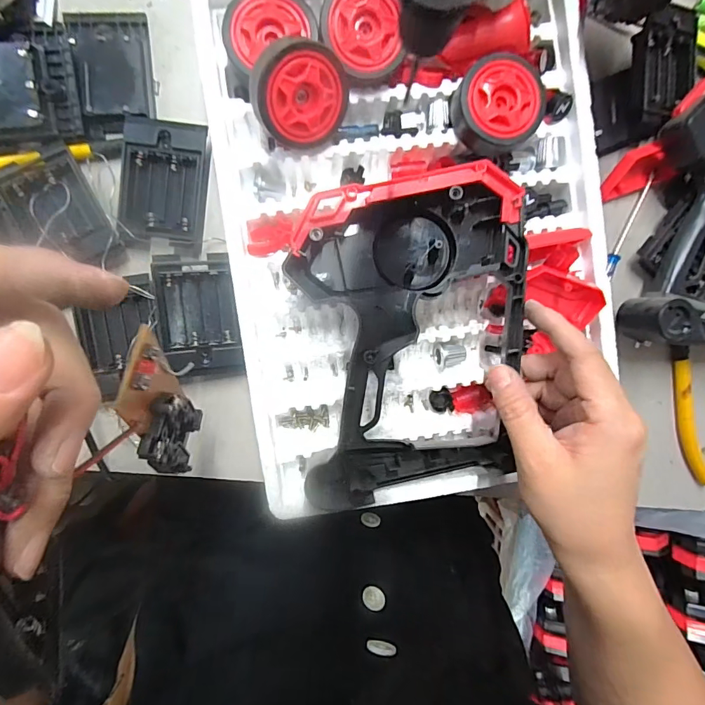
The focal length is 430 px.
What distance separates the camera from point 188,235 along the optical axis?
0.985 feet

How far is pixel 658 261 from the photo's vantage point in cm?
32.3

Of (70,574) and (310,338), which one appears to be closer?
(310,338)

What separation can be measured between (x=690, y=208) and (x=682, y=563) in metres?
0.432

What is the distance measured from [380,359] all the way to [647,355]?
0.235 metres

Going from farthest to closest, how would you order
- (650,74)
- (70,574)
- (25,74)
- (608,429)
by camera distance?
(70,574), (650,74), (25,74), (608,429)

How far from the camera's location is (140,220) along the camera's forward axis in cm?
29.5

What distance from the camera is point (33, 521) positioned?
0.401 ft

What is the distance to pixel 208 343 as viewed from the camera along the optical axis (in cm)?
30.2

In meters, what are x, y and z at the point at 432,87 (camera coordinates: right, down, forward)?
(0.055, -0.183, 0.294)

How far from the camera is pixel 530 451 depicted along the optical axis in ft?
0.751

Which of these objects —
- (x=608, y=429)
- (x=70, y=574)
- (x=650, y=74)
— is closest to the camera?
(x=608, y=429)

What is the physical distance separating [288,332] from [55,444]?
200 millimetres

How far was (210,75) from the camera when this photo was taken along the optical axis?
268 millimetres

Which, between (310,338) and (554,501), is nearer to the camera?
(554,501)

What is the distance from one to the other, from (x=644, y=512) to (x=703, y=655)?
0.216m

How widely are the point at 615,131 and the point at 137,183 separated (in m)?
0.357

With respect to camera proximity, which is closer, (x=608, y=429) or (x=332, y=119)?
(x=608, y=429)

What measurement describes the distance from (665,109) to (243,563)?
0.469 m

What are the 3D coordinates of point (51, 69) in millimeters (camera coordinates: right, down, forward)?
(-193, -182, 274)

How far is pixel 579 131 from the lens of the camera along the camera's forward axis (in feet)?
0.961

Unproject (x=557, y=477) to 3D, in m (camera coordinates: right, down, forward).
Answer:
(0.107, 0.065, 0.222)

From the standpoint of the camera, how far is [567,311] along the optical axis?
29.1cm
